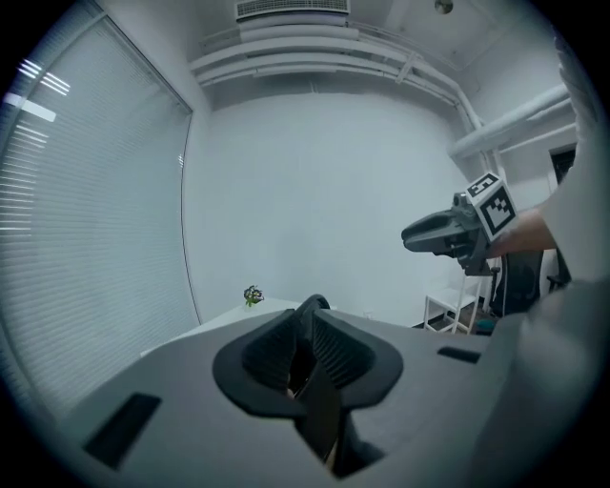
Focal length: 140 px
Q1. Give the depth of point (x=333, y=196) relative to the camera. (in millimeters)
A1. 1172

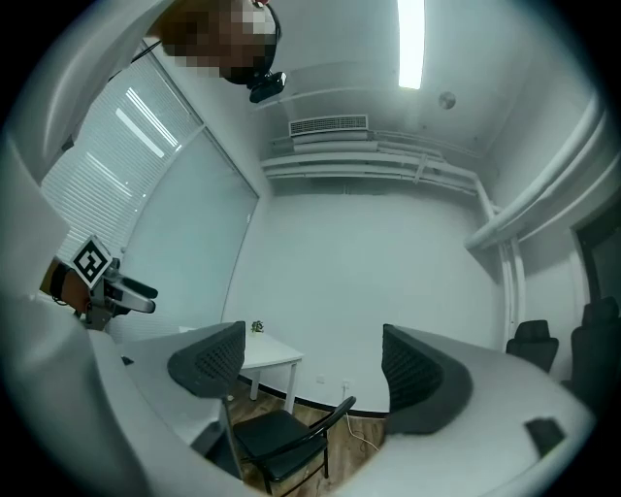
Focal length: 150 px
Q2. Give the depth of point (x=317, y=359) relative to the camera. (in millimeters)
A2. 1331

